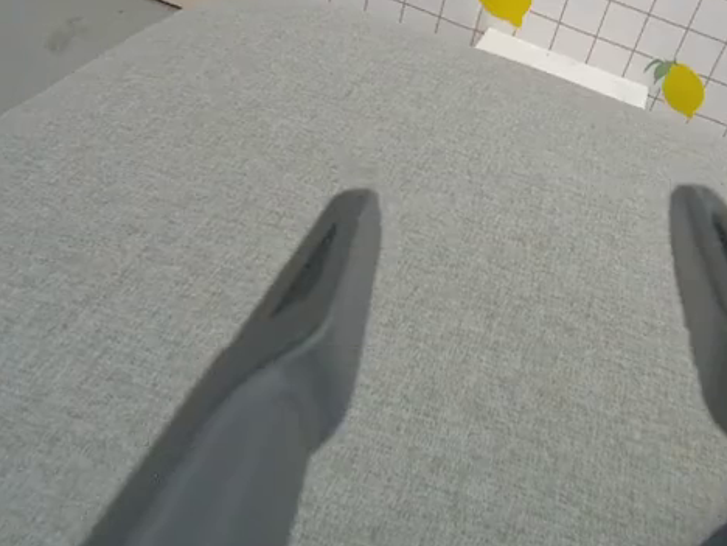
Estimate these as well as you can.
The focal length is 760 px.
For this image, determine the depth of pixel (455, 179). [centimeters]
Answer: 34 cm, roughly.
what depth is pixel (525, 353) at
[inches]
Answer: Maybe 11 in.
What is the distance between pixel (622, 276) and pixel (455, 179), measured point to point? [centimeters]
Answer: Best guess: 8 cm.
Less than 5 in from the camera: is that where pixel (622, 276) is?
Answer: No.
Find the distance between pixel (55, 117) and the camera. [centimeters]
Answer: That's 34 cm.
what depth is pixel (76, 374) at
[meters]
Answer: 0.25 m from the camera.
